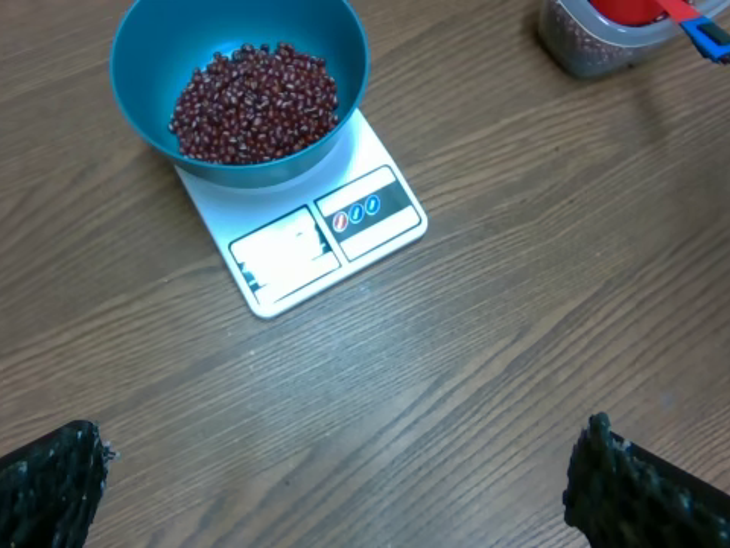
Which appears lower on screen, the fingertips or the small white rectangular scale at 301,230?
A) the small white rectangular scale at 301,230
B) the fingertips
B)
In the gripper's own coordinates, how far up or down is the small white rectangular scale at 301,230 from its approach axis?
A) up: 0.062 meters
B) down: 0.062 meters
B)
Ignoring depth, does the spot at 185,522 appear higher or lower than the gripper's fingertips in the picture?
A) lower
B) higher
A)
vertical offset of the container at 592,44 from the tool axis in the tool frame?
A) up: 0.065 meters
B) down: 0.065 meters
A)
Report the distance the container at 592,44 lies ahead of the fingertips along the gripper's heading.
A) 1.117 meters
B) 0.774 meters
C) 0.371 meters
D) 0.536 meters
C)
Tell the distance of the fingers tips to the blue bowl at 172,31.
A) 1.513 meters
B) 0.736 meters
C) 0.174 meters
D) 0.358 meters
D)
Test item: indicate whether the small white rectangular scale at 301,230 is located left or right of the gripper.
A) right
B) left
B)
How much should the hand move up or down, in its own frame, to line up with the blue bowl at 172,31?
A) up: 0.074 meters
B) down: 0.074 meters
A)
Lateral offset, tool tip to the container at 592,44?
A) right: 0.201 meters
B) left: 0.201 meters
A)
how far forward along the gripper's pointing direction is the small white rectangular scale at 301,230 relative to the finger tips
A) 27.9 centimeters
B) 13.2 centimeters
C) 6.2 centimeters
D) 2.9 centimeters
A)
